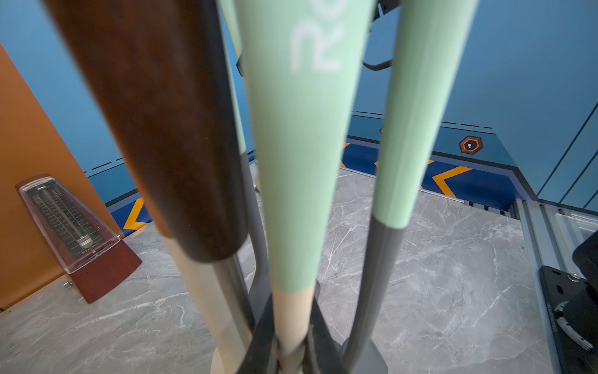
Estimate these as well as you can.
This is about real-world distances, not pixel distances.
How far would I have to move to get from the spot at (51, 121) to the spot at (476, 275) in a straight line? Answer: Roughly 78.6 centimeters in a straight line.
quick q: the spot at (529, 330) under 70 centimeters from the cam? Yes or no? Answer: Yes
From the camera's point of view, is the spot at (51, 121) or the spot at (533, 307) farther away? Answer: The spot at (51, 121) is more distant.
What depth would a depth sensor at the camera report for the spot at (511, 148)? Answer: Its depth is about 48.1 centimeters.
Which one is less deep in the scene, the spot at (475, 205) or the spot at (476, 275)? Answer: That's the spot at (476, 275).
